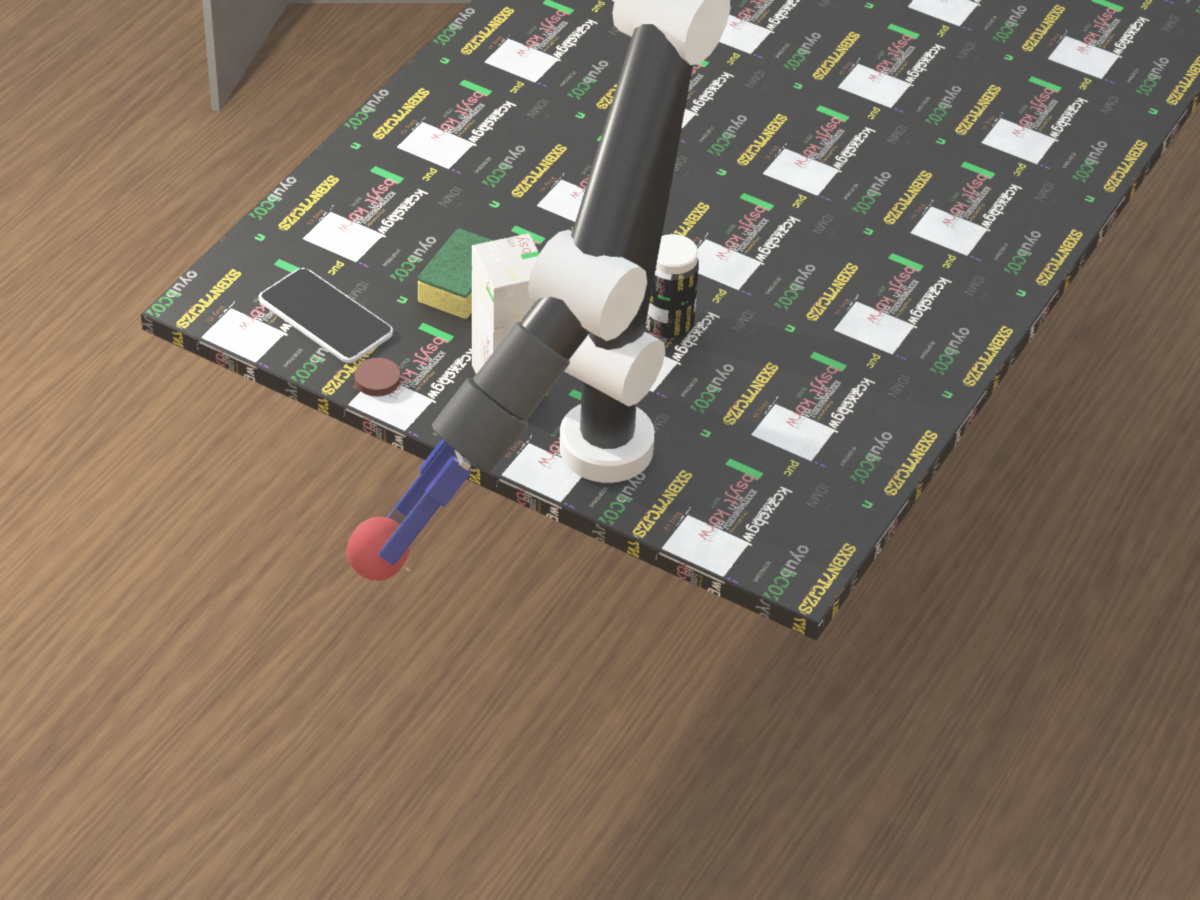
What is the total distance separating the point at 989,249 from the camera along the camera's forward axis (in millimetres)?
3411

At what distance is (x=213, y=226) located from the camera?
14.373 ft

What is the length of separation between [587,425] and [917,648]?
2.996 feet

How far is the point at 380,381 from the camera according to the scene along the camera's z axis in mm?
3195

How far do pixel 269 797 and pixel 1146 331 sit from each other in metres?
1.582

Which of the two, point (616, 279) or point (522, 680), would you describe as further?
point (522, 680)

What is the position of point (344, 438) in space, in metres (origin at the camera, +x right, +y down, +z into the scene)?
(-0.376, -0.017, 4.065)

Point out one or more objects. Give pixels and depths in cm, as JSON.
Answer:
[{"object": "phone", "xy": [326, 315], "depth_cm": 327.5}, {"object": "sponge", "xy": [450, 275], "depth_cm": 328.4}]

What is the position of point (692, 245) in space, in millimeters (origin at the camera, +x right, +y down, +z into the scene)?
(108, -238, 3219)

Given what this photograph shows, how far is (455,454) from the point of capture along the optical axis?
2.818m

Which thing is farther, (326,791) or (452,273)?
(326,791)

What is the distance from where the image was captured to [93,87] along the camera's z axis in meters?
4.613

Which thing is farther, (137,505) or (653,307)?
(137,505)

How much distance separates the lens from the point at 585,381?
3.032 m

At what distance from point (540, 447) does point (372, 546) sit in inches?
16.80

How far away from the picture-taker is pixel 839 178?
3496mm

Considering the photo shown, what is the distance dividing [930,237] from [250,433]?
1150 millimetres

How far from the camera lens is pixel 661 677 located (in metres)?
3.771
